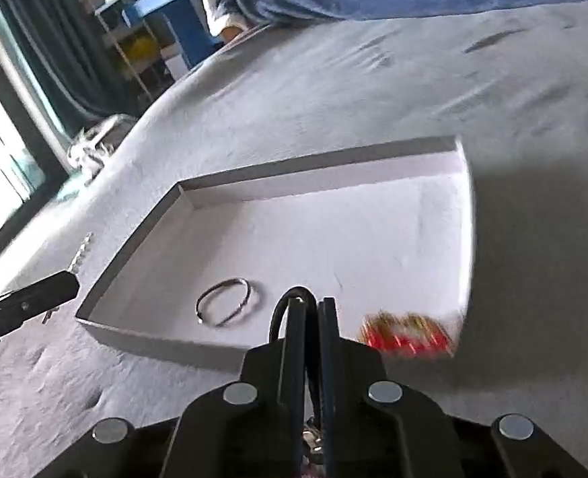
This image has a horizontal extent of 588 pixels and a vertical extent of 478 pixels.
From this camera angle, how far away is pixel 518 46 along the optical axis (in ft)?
1.51

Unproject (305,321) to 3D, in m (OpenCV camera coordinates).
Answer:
(0.003, 0.022, 0.111)

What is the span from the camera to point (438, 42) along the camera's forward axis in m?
0.56

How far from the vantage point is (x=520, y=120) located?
338 mm

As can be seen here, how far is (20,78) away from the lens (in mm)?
1655

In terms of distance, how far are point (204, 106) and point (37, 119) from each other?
1.69 meters

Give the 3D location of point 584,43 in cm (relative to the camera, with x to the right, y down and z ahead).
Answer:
(38.9, -25.6, 40.8)

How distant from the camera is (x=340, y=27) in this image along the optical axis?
33.51 inches

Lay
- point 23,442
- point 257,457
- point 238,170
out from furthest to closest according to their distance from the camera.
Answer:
1. point 238,170
2. point 23,442
3. point 257,457

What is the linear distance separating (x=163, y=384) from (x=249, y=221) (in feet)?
0.56

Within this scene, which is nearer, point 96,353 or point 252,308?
point 252,308

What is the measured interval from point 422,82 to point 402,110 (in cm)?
7.1

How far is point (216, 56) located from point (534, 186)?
802mm

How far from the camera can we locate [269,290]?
11.85 inches

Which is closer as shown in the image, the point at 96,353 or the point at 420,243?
the point at 420,243

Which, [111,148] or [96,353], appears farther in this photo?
[111,148]

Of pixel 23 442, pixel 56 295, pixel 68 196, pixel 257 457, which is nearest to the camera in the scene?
pixel 257 457

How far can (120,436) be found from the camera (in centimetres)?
6.5

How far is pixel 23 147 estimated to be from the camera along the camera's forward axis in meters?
1.84

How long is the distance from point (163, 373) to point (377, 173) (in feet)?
0.75

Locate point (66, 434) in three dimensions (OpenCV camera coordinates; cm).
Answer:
(-17.5, 15.3, 25.9)

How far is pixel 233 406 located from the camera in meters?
0.07

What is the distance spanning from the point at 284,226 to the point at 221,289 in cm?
7.7
